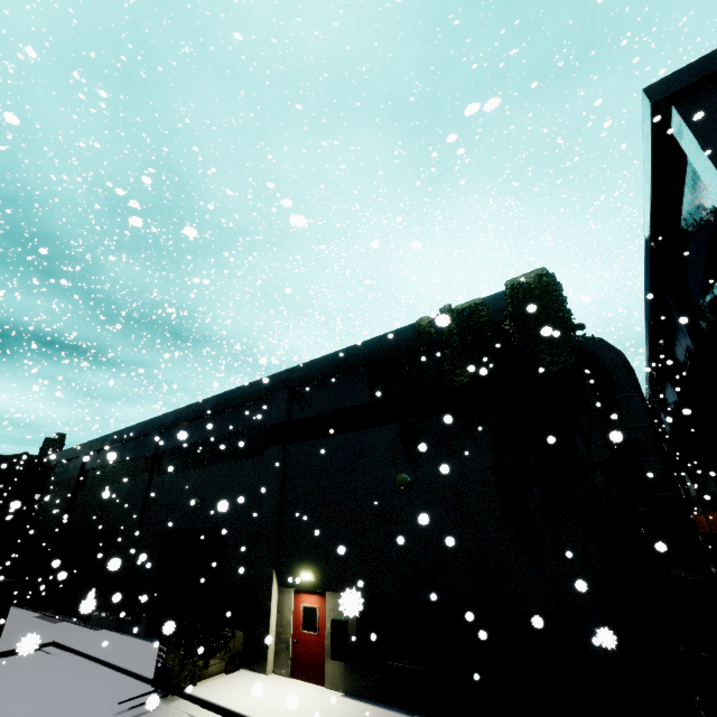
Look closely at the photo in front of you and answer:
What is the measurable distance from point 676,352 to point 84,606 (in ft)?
96.3

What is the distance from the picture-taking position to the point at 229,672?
11.8 meters

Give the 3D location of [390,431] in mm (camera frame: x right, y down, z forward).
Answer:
(1091, 2507, 12250)

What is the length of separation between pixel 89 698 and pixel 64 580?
16105 mm

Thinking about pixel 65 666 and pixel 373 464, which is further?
pixel 65 666

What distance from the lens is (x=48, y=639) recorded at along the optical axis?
1650 centimetres

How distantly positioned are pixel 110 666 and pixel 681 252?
91.4 feet

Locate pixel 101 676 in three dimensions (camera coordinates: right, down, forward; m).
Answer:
(-8.95, 11.06, 12.48)

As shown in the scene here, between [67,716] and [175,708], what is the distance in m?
2.88

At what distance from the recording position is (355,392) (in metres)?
13.8

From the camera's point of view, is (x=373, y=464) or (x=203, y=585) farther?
(x=203, y=585)

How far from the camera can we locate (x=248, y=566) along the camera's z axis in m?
14.0

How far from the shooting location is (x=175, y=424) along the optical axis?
20.8 meters

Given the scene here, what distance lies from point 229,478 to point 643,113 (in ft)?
67.1

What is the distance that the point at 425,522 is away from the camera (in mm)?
5195

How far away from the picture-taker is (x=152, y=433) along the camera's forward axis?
22016 mm

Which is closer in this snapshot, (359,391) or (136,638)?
(359,391)

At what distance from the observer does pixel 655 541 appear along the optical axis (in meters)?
8.36

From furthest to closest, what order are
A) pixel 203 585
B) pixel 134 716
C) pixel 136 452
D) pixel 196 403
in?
1. pixel 136 452
2. pixel 196 403
3. pixel 203 585
4. pixel 134 716

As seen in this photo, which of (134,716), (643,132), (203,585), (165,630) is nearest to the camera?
(165,630)

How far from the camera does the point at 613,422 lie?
9.66 metres

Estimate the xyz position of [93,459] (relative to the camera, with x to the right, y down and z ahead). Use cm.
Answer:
(-1965, 752, 2659)

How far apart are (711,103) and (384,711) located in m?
18.1
